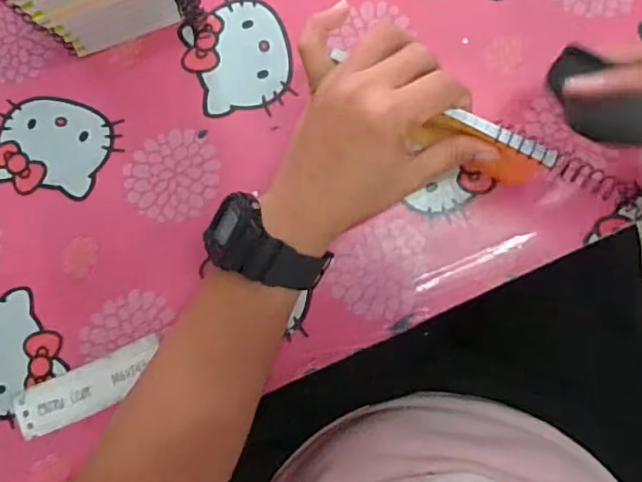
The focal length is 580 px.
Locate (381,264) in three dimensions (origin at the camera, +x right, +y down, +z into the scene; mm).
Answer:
(40, 14, 384)

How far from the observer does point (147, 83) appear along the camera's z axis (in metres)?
0.394

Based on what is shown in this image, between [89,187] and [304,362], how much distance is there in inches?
7.50

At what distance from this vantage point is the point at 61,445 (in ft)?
1.289

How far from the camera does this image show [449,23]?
386 mm

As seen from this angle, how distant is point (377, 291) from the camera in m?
0.383

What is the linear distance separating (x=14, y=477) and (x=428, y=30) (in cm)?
41.1

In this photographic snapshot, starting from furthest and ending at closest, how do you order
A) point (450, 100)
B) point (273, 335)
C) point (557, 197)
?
point (557, 197)
point (273, 335)
point (450, 100)

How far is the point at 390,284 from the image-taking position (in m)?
0.383

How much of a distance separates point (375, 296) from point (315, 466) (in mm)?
134

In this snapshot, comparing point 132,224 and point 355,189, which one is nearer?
point 355,189

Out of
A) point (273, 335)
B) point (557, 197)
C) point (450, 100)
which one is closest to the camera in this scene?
point (450, 100)

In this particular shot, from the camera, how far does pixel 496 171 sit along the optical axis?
0.381 meters

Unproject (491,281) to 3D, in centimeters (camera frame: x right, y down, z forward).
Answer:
(11.0, 2.5, 38.3)

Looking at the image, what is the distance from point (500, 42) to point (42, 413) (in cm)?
39.6

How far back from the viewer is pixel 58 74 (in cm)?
39.8

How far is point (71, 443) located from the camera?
1.288 ft

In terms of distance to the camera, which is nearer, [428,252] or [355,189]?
[355,189]

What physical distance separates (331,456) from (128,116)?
0.918 ft

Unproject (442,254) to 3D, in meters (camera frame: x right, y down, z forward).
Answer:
(0.079, 0.007, 0.384)

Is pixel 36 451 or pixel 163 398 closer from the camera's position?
pixel 163 398

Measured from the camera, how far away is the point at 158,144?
394 millimetres

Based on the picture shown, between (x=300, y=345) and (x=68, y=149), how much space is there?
21.2 centimetres
